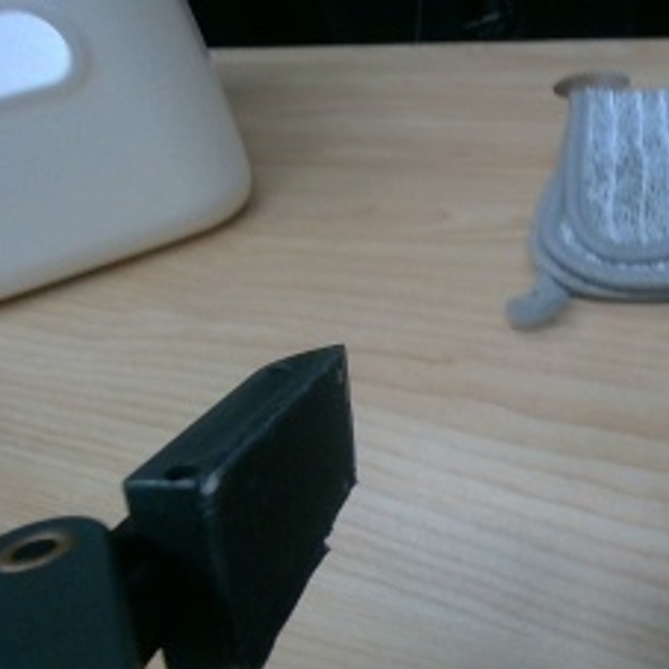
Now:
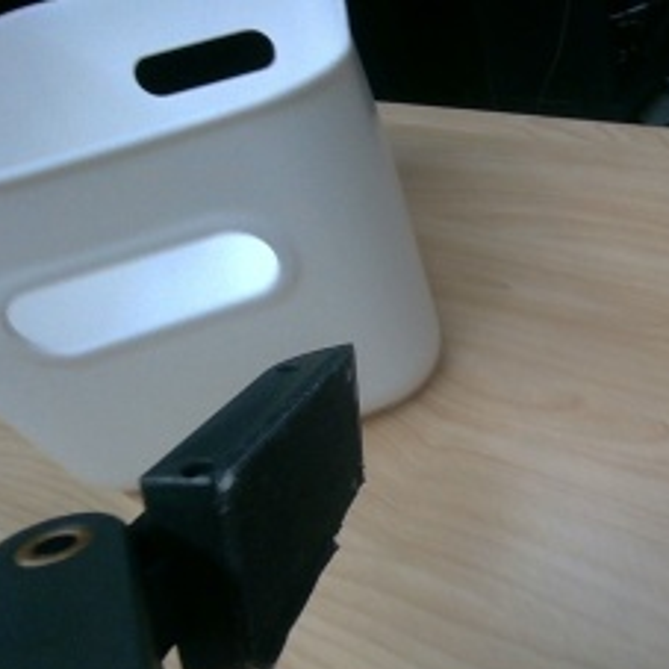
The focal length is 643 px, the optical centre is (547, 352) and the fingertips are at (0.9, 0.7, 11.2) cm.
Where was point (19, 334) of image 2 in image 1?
out of view
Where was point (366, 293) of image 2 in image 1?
[162, 96]
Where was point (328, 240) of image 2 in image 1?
[115, 32]
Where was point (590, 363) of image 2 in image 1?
[387, 187]
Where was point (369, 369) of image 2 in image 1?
[178, 179]
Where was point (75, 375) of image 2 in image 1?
out of view
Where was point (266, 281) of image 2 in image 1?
[59, 72]
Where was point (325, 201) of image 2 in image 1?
out of view
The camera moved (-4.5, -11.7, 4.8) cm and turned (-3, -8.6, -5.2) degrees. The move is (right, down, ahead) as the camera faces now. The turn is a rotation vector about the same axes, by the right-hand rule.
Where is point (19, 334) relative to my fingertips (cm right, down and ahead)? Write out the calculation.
In image 1: out of view, so can't triangulate
Depth ≈ 20.9 cm
Right of the camera ≈ -17.4 cm
Down from the camera ≈ -0.6 cm
From the fingertips = (right, down, depth) - fingertips = (-17.4, -0.6, 20.9) - (0.9, 0.7, 11.2) = (-18.3, -1.3, 9.7) cm
If I closed now, would that point be between the fingertips? no
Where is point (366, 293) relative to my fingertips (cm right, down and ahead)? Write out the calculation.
In image 1: (162, 96)
Lens distortion: small
Without the rotation = (162, 96) rotated by (3, 8.6, 5.2) degrees = (300, 48)
Parallax in y = 48 - 293 = -245 px
Pixels from centre = 48 - 352 = -304 px
Depth = (focal length × move down - pixels from centre × move ahead) / parallax = (643 × (-11.7) - (-304) × 4.8) / (-245) = (-7523.1 - (-1459.2)) / (-245) = -6063.9 / (-245) = 24.8 cm
Right of the camera = (x - centre x) × depth / focal length = (366 - 547) × 24.8 / 643 = -7.0 cm
Down from the camera = (y - centre y) × depth / focal length = (293 - 352) × 24.8 / 643 = -2.3 cm
From the fingertips = (right, down, depth) - fingertips = (-7.0, -2.3, 24.8) - (0.9, 0.7, 11.2) = (-7.9, -3.0, 13.6) cm
If I closed now, would that point be between the fingertips? no
